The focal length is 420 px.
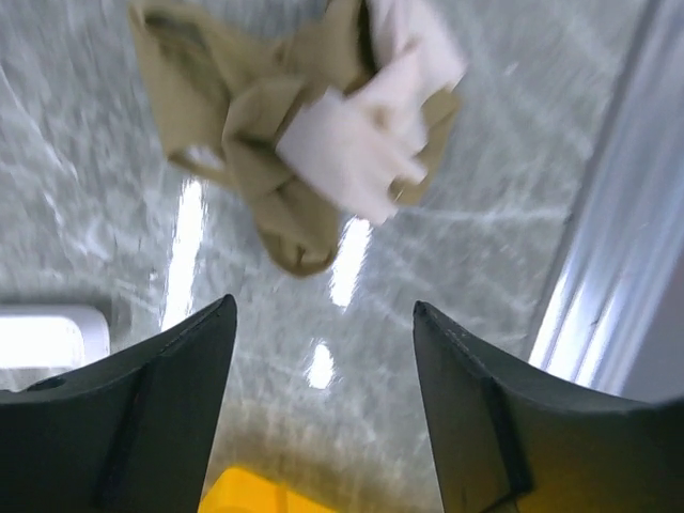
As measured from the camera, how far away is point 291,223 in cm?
21.4

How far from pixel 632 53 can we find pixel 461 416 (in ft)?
0.93

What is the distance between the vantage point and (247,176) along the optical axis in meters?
0.20

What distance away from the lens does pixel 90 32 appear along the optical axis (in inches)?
8.17

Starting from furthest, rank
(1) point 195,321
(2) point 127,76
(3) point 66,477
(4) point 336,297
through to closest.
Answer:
(4) point 336,297, (2) point 127,76, (1) point 195,321, (3) point 66,477

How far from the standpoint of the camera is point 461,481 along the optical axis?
91 millimetres

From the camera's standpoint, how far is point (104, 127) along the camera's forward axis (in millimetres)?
219

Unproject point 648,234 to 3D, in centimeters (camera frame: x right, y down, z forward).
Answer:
(22.1, -1.8, 29.7)

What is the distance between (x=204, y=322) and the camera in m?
0.12

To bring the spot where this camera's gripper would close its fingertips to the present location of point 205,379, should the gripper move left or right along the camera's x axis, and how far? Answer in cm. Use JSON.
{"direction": "left", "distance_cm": 3.2}

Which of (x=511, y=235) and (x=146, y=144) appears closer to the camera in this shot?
(x=146, y=144)

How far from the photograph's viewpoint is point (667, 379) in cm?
33.6

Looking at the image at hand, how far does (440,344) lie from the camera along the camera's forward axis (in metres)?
0.11

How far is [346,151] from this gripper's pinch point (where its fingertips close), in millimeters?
90

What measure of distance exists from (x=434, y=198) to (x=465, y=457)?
0.638 feet

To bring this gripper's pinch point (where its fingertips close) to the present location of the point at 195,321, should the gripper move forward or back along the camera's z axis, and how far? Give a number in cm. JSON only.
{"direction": "back", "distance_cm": 3.0}

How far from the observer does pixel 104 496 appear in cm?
7.2

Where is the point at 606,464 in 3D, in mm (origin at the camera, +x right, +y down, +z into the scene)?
(30, 23, 47)

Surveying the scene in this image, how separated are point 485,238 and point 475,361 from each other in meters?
0.20

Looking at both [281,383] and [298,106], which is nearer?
[298,106]

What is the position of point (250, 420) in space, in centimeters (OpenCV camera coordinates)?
(-6.0, 10.8, 28.0)

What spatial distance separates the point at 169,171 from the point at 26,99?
0.247 ft

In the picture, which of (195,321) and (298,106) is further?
(298,106)

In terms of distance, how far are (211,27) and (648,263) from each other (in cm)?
32.8

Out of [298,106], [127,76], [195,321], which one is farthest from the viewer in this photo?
[127,76]

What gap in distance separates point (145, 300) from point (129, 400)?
7.36 inches

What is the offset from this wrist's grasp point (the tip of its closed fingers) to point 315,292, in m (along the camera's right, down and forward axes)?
(-0.010, 0.003, 0.115)
